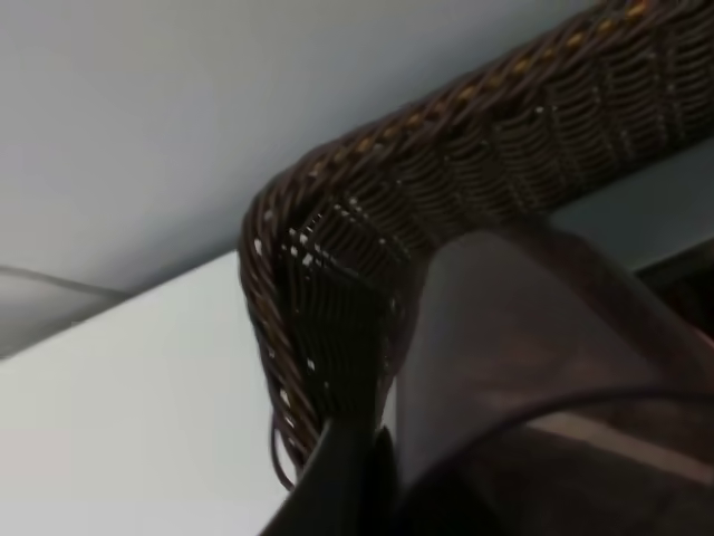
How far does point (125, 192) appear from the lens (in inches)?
12.65

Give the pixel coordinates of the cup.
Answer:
[524, 359]

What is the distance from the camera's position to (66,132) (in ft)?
0.897

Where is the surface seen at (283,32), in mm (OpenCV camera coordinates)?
(-28, -88, 259)

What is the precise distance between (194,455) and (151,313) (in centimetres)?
8.0

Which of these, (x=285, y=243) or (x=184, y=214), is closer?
(x=285, y=243)

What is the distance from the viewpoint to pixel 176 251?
1.254 feet

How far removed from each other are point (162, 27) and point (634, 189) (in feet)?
0.572

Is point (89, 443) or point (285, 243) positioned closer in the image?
point (285, 243)

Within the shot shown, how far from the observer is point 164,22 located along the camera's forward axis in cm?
23.9

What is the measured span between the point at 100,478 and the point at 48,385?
0.063 metres

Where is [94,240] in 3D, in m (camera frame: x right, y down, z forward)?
(-0.135, -0.013, 0.351)

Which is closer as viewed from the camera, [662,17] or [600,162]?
[662,17]

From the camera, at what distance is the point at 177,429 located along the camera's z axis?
0.353m

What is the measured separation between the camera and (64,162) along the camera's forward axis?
0.289m

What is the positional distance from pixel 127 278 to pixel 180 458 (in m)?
0.110

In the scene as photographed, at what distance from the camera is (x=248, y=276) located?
0.253 m

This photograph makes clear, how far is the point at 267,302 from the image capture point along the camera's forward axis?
0.815 ft
